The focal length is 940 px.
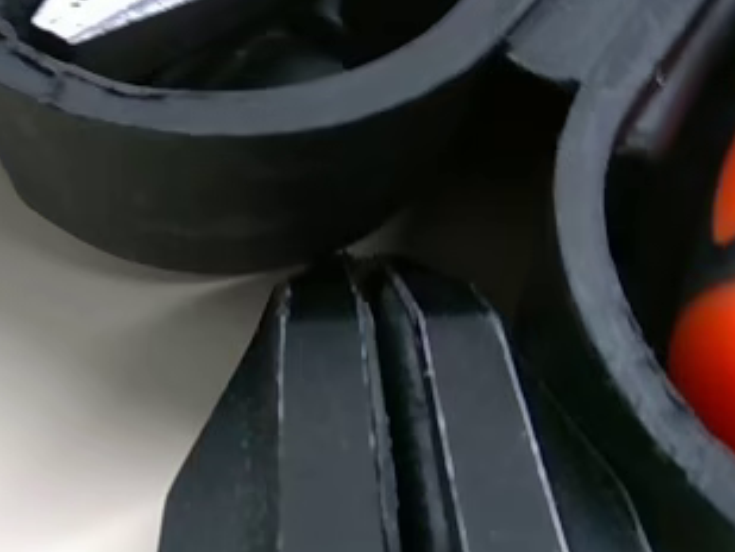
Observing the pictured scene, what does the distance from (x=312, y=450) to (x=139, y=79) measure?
4.1cm

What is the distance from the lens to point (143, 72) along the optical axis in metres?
0.085

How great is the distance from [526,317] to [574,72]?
21 mm

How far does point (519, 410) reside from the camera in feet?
0.220

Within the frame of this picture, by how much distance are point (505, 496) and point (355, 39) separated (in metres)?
0.054

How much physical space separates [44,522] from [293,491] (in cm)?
3.8

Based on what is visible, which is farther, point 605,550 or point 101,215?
point 101,215

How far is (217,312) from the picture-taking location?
98mm

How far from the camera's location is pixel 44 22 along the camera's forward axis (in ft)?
0.261

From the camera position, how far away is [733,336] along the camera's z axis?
66mm

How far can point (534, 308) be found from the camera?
7.3cm

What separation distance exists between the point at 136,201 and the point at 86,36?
1.5 cm

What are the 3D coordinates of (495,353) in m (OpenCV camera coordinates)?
(0.010, 0.006, 0.072)

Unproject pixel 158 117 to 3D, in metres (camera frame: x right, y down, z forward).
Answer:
(-0.016, -0.012, 0.072)

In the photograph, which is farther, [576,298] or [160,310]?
[160,310]

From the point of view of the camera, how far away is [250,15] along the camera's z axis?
0.090 m

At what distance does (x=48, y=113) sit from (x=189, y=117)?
0.47 inches

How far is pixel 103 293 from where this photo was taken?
9.9 centimetres

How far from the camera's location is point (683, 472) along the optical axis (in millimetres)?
60

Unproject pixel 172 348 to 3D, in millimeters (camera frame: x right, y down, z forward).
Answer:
(-20, 7, 96)
